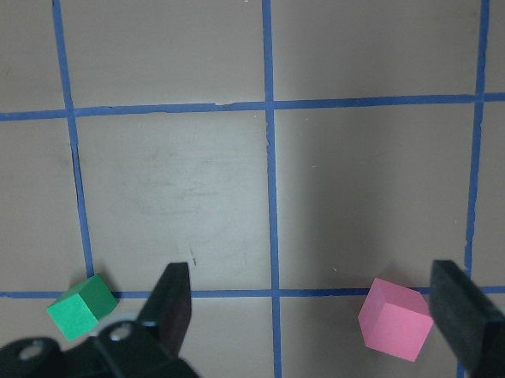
What's the horizontal offset of the pink cube located at <396, 321> from the tool tip in this view? Answer: 112 mm right.
What's the horizontal offset of the green cube located at <77, 311> from the tool tip in this view? Answer: 257 mm left.
Based on the wrist camera, what up or down move of the end effector aligns it with the green cube located at <77, 311>? Answer: 187 mm down.
Would moving the gripper 120 mm in its pointing direction leave it still before the pink cube located at <396, 321>? (yes/no) Answer: Yes.
Question for the scene: gripper goes 100 mm ahead in its facing direction — is the green cube located at <77, 311> still beyond it? (yes/no) Answer: Yes.
